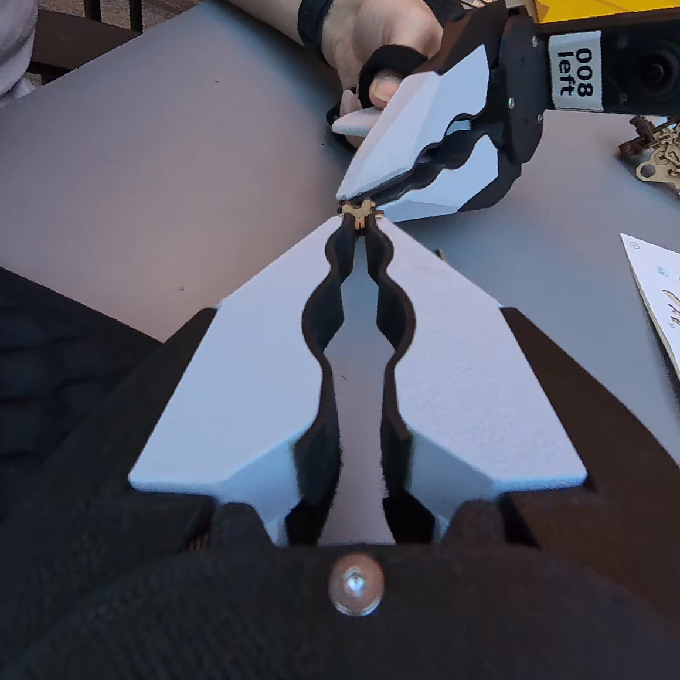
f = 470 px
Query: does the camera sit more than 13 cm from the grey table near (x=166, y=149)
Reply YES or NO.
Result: YES
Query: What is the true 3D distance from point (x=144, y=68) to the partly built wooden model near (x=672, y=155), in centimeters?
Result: It comes to 38.1 cm.
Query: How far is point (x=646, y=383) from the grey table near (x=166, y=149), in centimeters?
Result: Around 27.0 cm.
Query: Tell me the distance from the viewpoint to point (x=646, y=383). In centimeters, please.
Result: Depth: 23.4 cm.
